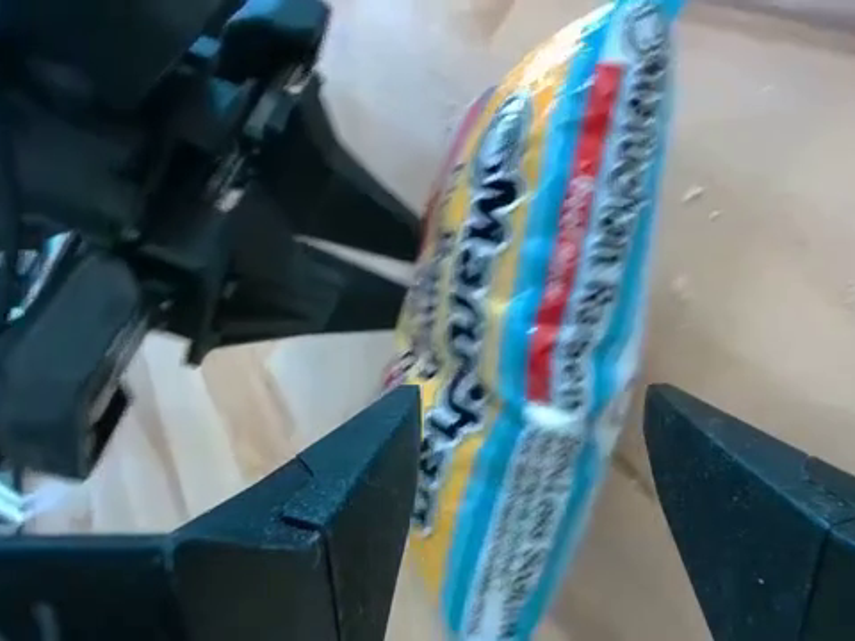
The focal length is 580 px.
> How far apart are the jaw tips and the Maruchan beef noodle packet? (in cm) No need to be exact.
approximately 5 cm
